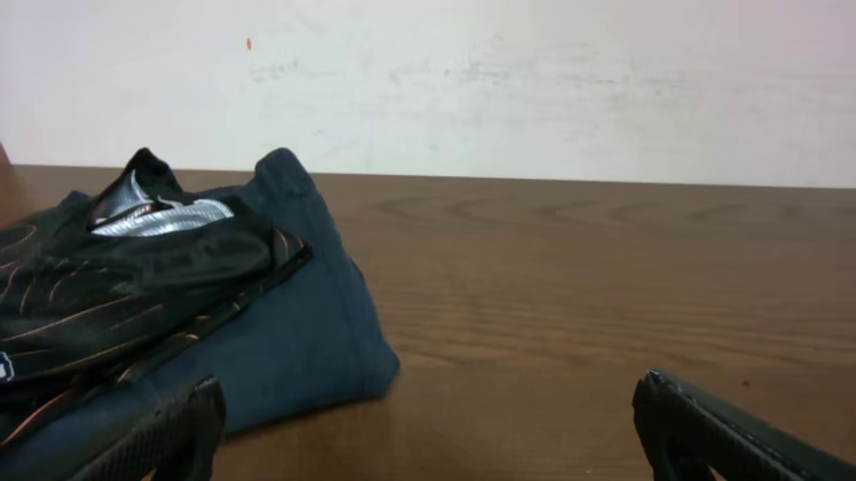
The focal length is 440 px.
if the hand moves 0.3 m straight ahead, does it still fall short of the navy cloth at (298, 358) Answer: nope
Sideways adjustment for the navy cloth at (298, 358)? Round it. Answer: left: 0.08 m
